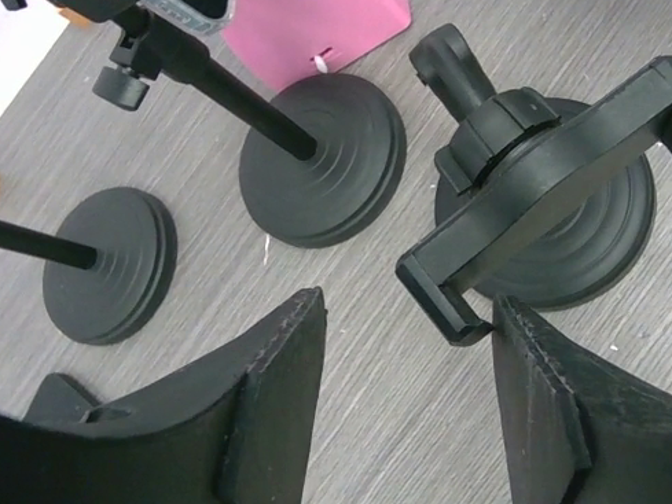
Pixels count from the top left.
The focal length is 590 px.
State how much farther from the camera the spot at pixel (242, 77) is than the spot at pixel (423, 436). about 0.129 m
how far away is the spot at pixel (63, 258) from the camera in this shot about 0.411 m
Tell me the distance from the viewpoint to the spot at pixel (408, 444). about 0.307 m
Checking: how far is the spot at pixel (473, 208) from my camera right now? about 0.127 m
Depth of the spot at pixel (341, 418) from the viewer? about 0.329 m
Tell me the distance from the viewpoint to the spot at pixel (489, 22). about 0.342 m
What is the Euclidean distance between the spot at pixel (489, 22) and the spot at pixel (242, 77)? about 0.182 m
Estimate the true distance between the spot at pixel (408, 444) and the spot at pixel (63, 258). about 0.255 m
